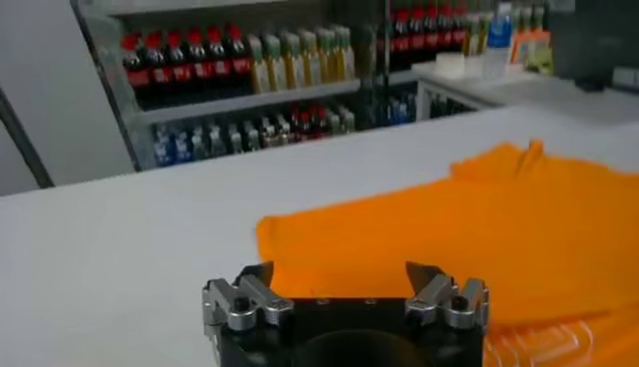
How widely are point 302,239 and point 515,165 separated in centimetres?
37.3

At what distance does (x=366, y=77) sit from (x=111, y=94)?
2.980 ft

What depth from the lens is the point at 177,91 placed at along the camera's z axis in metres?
1.204

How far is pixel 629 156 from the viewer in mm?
537

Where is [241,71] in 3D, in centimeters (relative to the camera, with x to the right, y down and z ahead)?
(-29.5, -44.0, 123.0)

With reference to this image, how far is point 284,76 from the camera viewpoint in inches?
50.49

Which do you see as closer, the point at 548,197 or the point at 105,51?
the point at 548,197

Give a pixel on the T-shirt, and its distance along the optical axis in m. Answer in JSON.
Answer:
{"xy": [480, 234], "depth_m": 0.393}

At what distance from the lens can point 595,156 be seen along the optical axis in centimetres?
54.5

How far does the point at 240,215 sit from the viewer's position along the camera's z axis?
0.467m

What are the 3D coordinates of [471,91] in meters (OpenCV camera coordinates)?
(0.447, -0.287, 0.963)

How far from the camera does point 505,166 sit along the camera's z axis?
529 mm

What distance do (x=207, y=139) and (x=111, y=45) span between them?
437 mm

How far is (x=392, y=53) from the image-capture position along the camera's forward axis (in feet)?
4.539

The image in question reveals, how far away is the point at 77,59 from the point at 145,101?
2.066 ft

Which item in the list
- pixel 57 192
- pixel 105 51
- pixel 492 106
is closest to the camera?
pixel 57 192

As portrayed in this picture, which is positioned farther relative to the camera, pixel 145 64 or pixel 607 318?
pixel 145 64

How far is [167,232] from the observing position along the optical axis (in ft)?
1.458
